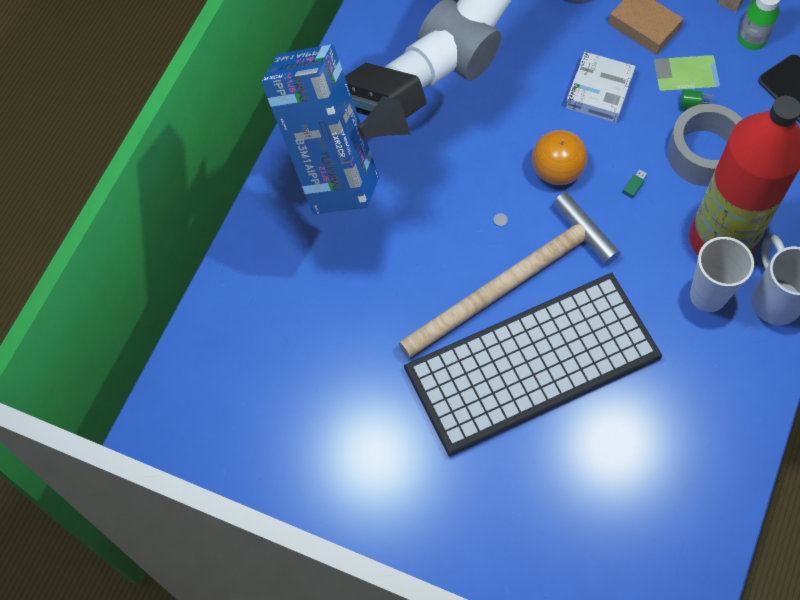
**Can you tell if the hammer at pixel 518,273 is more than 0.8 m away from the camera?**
yes

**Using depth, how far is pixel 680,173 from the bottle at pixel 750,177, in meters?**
0.26

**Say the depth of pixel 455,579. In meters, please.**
1.38

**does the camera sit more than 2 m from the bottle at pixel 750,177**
no

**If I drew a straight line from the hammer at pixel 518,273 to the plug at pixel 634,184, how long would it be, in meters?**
0.21

